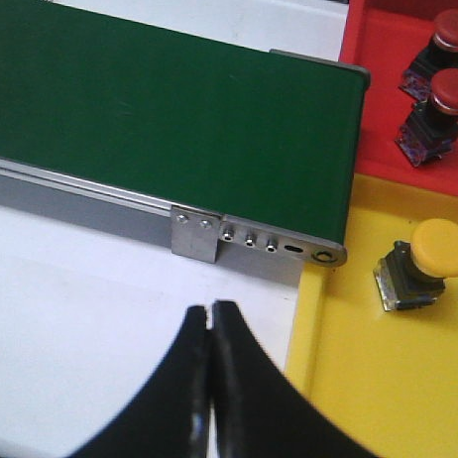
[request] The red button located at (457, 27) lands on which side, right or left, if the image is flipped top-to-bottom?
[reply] right
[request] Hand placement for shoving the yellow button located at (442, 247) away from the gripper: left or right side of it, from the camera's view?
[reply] left
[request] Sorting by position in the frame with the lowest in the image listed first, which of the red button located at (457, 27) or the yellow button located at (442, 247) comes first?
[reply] the yellow button
